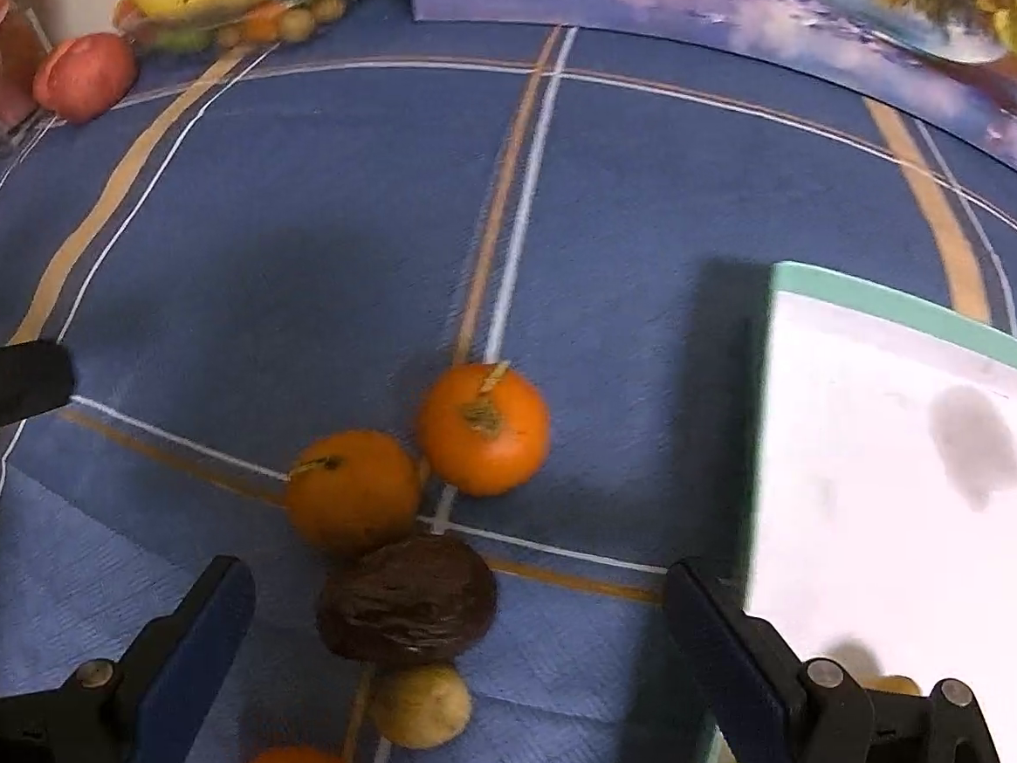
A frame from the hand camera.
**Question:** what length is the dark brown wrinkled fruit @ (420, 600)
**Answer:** 4.3 cm

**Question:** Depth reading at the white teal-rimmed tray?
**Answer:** 13.0 cm

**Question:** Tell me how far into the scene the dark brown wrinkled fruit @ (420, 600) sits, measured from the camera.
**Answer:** 11.7 cm

